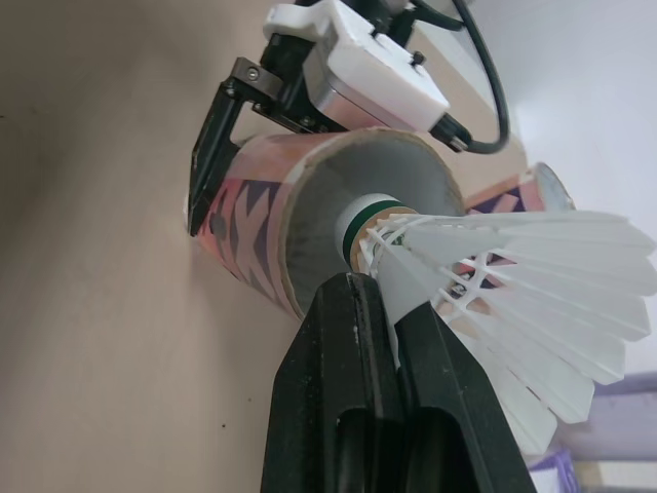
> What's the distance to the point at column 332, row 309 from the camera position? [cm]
around 7.0cm
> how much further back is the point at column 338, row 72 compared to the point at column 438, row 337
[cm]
around 5.2cm
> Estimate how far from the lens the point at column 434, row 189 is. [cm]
around 12.7cm
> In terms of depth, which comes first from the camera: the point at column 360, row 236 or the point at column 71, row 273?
the point at column 360, row 236
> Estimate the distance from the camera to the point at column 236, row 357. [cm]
around 22.3cm
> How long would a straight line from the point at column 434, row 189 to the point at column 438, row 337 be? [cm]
around 7.1cm
